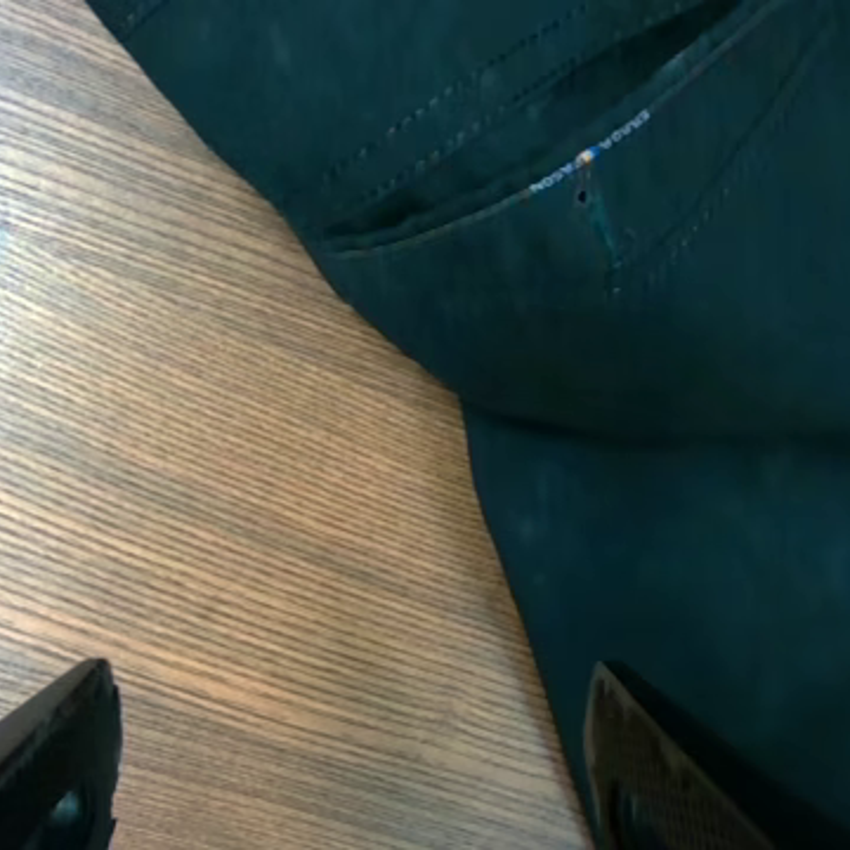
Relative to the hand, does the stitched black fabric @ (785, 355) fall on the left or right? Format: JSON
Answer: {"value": "right"}
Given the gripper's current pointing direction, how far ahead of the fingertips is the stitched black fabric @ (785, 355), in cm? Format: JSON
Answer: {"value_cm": 8.1}
